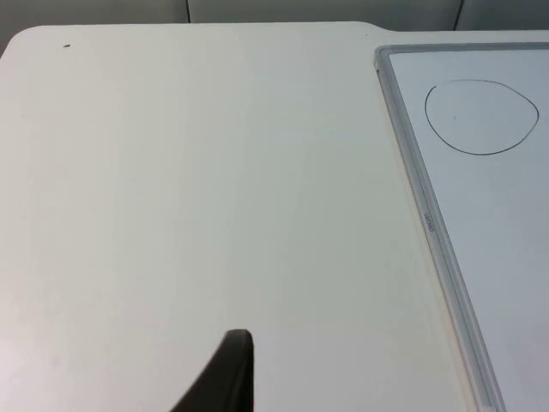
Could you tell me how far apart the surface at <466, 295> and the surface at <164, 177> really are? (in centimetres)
About 30.4 centimetres
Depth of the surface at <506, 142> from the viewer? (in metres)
About 0.561 metres
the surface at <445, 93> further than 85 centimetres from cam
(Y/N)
N
